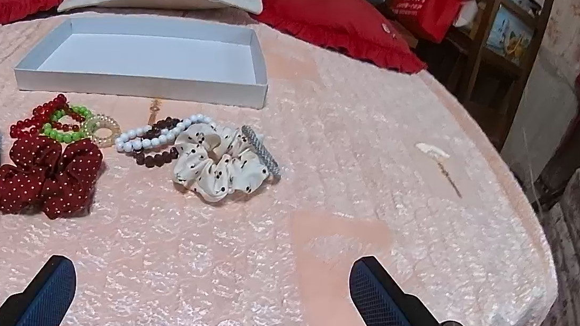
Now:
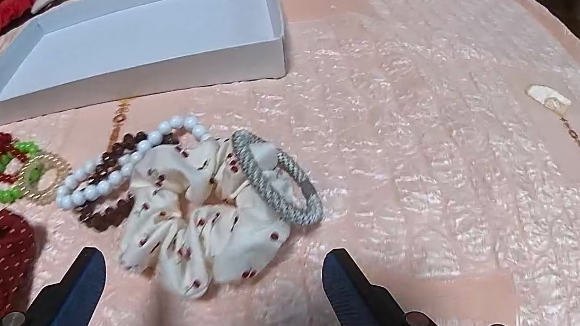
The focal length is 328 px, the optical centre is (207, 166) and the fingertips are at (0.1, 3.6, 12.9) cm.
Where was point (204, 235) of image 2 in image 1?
[228, 167]
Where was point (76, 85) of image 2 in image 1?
[121, 78]
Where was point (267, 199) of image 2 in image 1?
[262, 155]
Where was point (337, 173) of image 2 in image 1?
[289, 161]
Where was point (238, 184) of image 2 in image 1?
[243, 149]
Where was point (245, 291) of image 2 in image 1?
[240, 204]
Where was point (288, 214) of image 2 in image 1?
[270, 164]
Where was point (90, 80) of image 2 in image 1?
[132, 78]
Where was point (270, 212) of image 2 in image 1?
[262, 161]
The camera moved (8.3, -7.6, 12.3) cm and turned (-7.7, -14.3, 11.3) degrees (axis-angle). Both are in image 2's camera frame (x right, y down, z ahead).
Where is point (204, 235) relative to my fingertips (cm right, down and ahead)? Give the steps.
In image 1: (228, 167)
Lens distortion: small
With the camera's turn undone = (228, 167) rotated by (7.7, 14.3, -11.3) degrees = (309, 109)
Shift in y = 109 - 235 = -126 px
Pixels from centre = 109 - 166 = -57 px
Depth = (focal length * move down - pixels from centre * move ahead) / shift = (328 * (-7.6) - (-57) * 12.3) / (-126) = (-2492.8 - (-701.1)) / (-126) = -1791.7 / (-126) = 14.2 cm
Right of the camera = (x - centre x) * depth / focal length = (204 - 207) * 14.2 / 328 = -0.1 cm
Down from the camera = (y - centre y) * depth / focal length = (235 - 166) * 14.2 / 328 = 3.0 cm
Offset = (right, down, depth) - fingertips = (-0.1, 3.0, 14.2) - (0.1, 3.6, 12.9) = (-0.2, -0.6, 1.3) cm
Between the fingers? maybe
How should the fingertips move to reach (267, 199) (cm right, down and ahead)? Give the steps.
In image 1: (262, 155)
Lens distortion: small
With the camera's turn undone = (262, 155) rotated by (7.7, 14.3, -11.3) degrees = (345, 88)
Shift in y = 88 - 199 = -111 px
Pixels from centre = 88 - 166 = -78 px
Depth = (focal length * move down - pixels from centre * move ahead) / shift = (328 * (-7.6) - (-78) * 12.3) / (-111) = (-2492.8 - (-959.4)) / (-111) = -1533.4 / (-111) = 13.8 cm
Right of the camera = (x - centre x) * depth / focal length = (267 - 207) * 13.8 / 328 = 2.5 cm
Down from the camera = (y - centre y) * depth / focal length = (199 - 166) * 13.8 / 328 = 1.4 cm
Offset = (right, down, depth) - fingertips = (2.5, 1.4, 13.8) - (0.1, 3.6, 12.9) = (2.4, -2.2, 0.9) cm
Between the fingers? no
